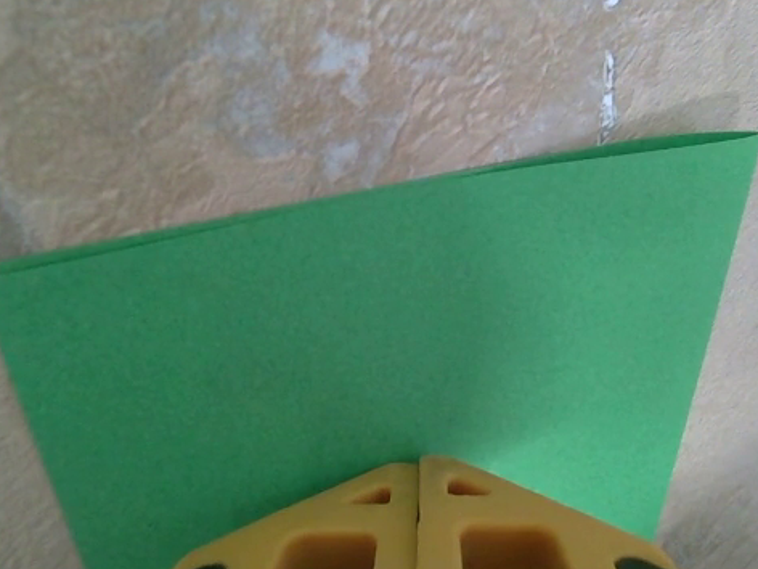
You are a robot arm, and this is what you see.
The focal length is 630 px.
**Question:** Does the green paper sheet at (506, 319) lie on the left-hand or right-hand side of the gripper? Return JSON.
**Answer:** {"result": "right"}

